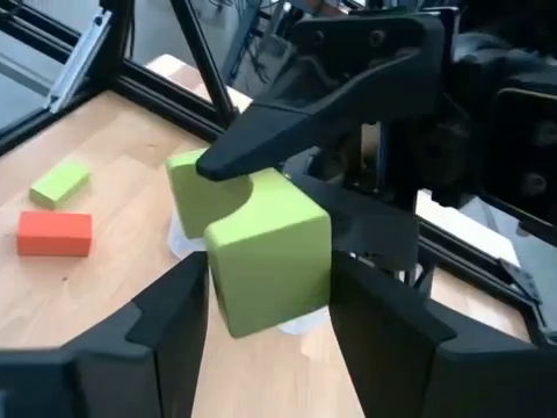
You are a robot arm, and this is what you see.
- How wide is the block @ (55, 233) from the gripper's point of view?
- 0.038 meters
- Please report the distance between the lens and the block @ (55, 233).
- 0.333 meters
